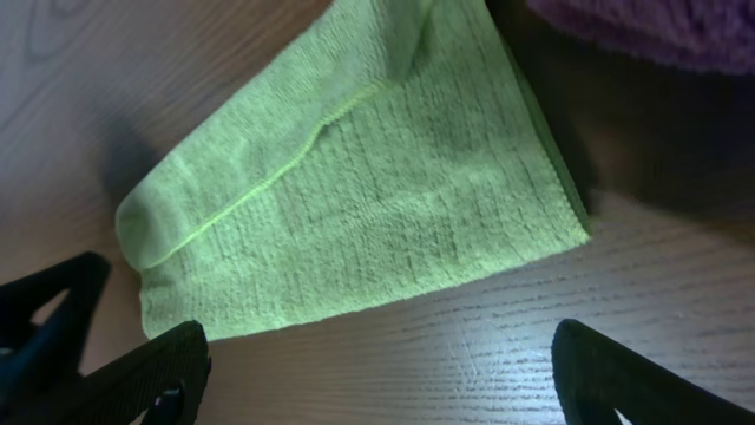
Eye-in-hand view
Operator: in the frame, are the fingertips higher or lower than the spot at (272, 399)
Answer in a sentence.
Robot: The fingertips are higher in the frame.
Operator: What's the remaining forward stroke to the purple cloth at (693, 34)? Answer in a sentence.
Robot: The axial distance from the jaws to the purple cloth at (693, 34) is 5.1cm.
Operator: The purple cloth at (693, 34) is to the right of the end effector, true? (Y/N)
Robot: Y
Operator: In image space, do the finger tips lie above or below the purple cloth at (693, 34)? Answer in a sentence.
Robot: The finger tips appear below the purple cloth at (693, 34) in the image.
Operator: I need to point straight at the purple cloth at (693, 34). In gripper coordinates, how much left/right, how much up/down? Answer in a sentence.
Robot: In gripper coordinates, pointing the fingers straight at the purple cloth at (693, 34) calls for a shift of 9.3cm right and 7.2cm up.
